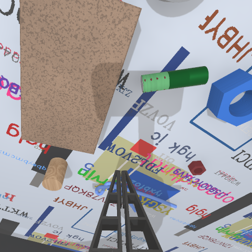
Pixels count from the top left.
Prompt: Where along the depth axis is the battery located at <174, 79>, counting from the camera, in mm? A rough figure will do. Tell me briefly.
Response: The camera is 139 millimeters from the battery located at <174, 79>.

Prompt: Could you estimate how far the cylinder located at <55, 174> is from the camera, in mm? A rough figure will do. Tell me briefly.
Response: The camera is 180 millimeters from the cylinder located at <55, 174>.

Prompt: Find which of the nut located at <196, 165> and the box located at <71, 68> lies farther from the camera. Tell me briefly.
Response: That would be the nut.

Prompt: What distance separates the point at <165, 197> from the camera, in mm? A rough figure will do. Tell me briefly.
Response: That's 259 millimeters.

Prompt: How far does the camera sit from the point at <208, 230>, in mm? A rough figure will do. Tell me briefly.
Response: 326 millimeters from the camera.

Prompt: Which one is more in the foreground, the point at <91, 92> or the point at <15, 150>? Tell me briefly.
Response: The point at <91, 92> is nearer.

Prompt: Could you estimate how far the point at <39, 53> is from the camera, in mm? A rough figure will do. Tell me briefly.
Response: 103 millimeters, roughly.

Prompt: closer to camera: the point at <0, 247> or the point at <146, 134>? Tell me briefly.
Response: The point at <146, 134> is nearer the lens.

